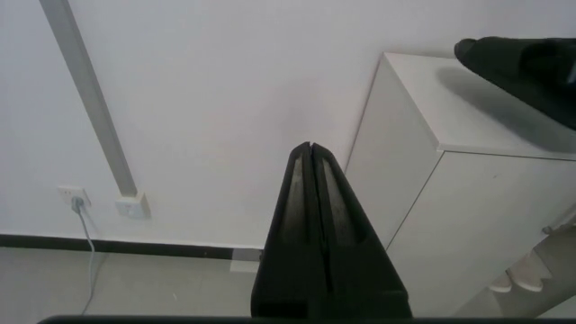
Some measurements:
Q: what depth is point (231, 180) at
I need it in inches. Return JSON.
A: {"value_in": 23.8}
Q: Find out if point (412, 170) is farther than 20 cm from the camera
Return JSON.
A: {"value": true}
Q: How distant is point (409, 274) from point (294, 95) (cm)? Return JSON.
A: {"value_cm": 32.7}
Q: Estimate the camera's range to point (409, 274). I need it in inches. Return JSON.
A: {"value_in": 16.9}
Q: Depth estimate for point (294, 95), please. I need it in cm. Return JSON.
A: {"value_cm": 48.5}
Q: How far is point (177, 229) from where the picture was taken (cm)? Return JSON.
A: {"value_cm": 70.7}
